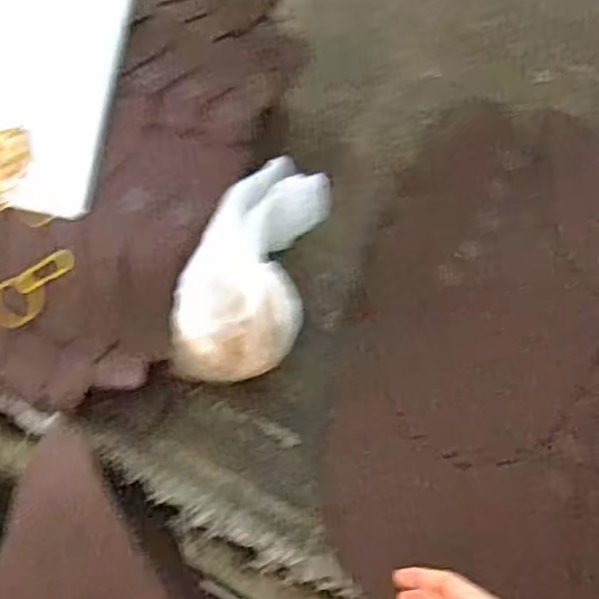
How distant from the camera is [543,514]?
24.71 inches

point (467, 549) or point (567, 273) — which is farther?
point (567, 273)

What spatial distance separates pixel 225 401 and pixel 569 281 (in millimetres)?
351

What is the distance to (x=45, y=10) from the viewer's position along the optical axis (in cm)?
70.5

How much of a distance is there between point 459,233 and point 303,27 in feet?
0.97

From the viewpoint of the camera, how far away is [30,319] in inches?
25.52

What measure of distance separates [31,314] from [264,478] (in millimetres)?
254

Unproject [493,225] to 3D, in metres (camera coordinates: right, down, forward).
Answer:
(0.196, -0.074, 0.772)

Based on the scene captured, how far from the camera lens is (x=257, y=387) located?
2.286 feet

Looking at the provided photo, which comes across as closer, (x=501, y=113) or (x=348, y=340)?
(x=348, y=340)

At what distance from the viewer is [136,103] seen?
73.3 cm

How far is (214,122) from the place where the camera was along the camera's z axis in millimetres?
774

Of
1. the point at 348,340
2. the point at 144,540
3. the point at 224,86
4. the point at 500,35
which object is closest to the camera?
the point at 144,540

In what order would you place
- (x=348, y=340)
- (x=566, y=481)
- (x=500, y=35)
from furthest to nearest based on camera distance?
(x=500, y=35), (x=348, y=340), (x=566, y=481)

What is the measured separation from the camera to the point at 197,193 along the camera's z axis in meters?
0.75

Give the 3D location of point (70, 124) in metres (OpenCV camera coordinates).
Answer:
(-0.213, -0.161, 0.691)

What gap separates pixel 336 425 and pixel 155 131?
0.34 metres

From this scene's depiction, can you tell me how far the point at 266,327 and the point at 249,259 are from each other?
0.06 metres

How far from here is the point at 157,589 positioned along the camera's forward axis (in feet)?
1.84

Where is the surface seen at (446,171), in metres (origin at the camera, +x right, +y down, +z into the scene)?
(0.157, -0.136, 0.817)

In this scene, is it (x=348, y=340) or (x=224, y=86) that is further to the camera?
(x=224, y=86)

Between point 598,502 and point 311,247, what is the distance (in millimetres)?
365

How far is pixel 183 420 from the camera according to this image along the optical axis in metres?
0.66
